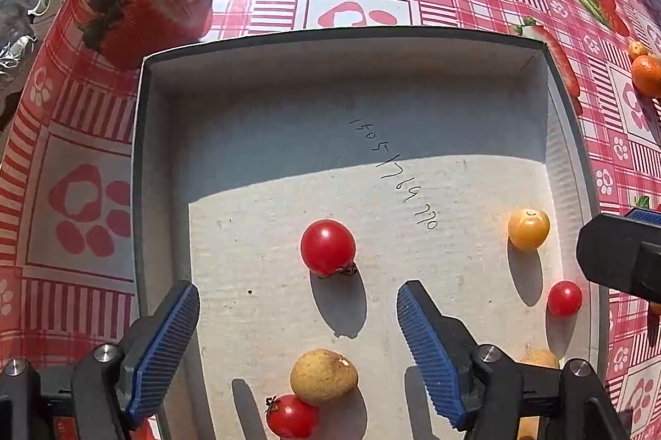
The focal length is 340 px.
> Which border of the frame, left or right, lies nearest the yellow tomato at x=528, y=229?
right
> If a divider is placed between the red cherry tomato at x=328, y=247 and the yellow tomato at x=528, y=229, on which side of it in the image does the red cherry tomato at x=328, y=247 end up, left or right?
left
